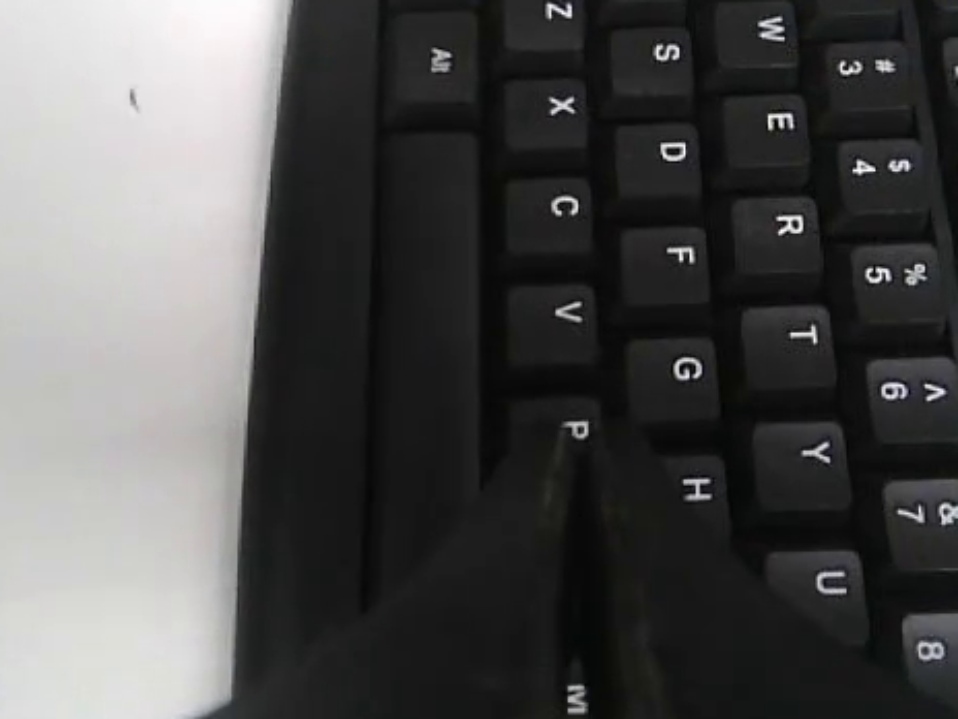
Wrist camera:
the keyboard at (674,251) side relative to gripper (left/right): right
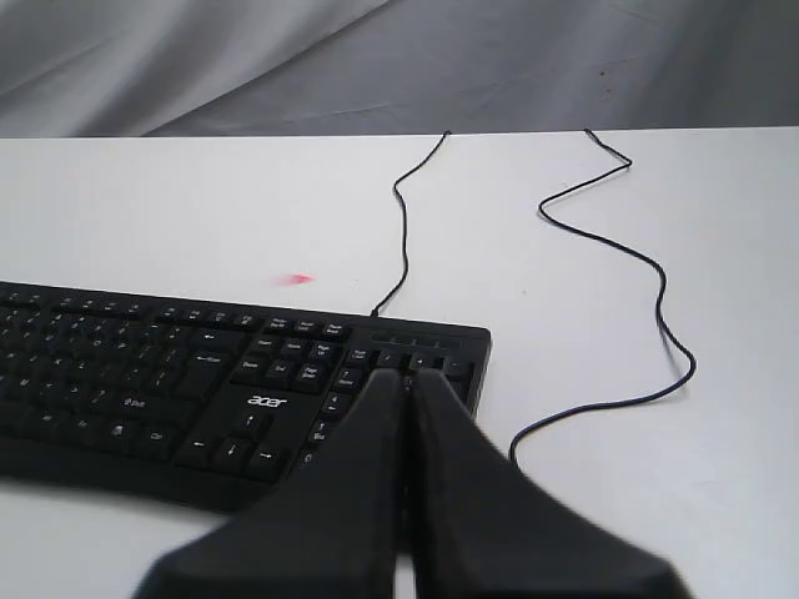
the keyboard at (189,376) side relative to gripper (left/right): left
